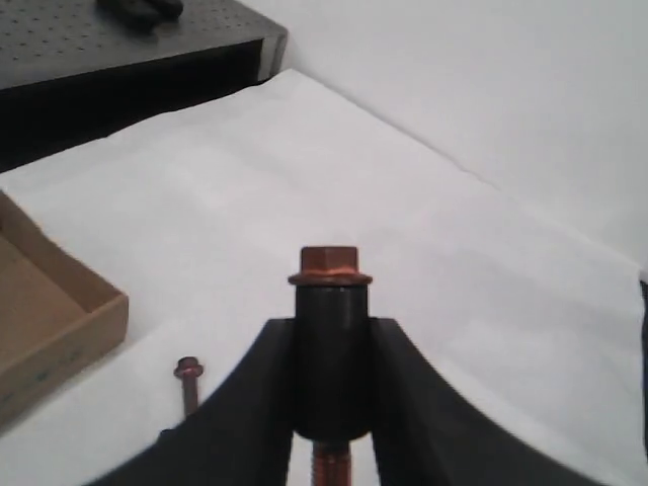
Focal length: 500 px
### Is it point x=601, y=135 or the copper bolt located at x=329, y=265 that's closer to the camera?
The copper bolt located at x=329, y=265

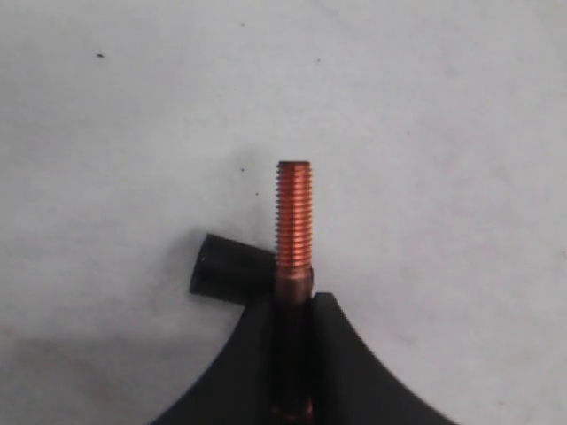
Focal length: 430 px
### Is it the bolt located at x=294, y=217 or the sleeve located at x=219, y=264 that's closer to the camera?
The bolt

